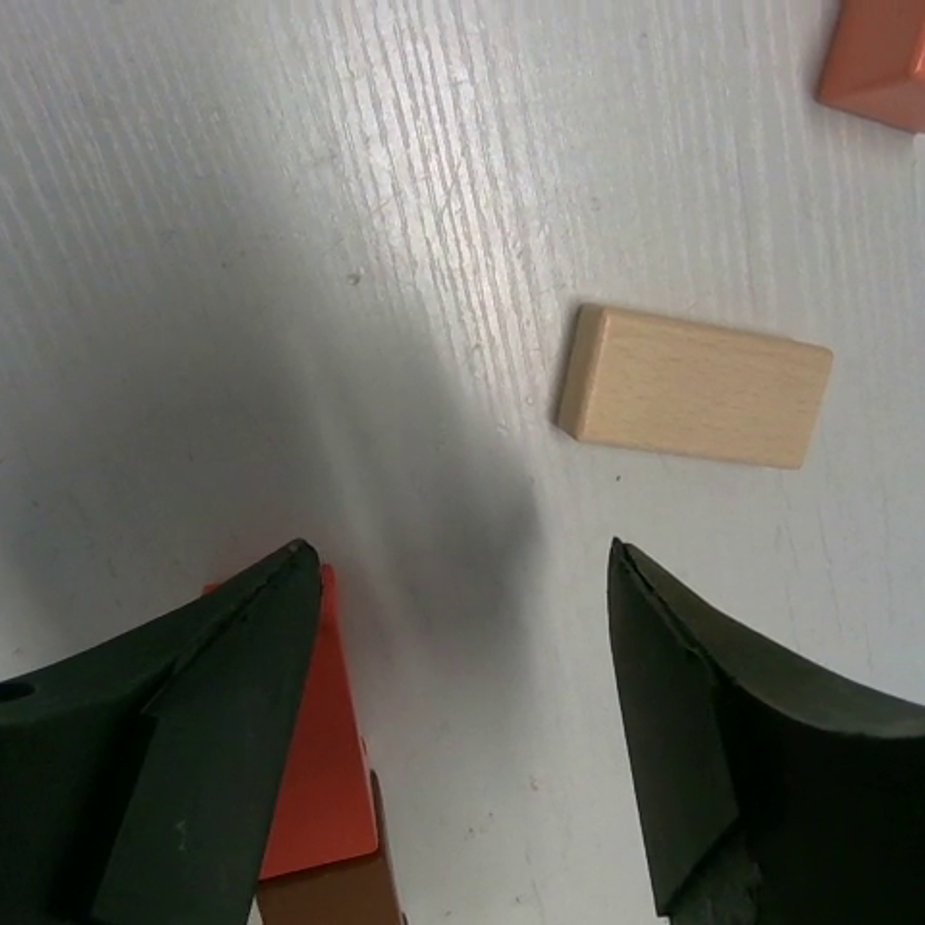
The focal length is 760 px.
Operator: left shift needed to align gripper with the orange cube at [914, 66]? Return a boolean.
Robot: false
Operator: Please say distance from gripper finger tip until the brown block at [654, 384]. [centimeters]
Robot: about 5.8 cm
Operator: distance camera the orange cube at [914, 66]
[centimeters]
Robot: about 14.4 cm
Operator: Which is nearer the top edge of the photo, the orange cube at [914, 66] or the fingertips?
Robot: the orange cube at [914, 66]
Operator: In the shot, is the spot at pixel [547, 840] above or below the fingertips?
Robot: below
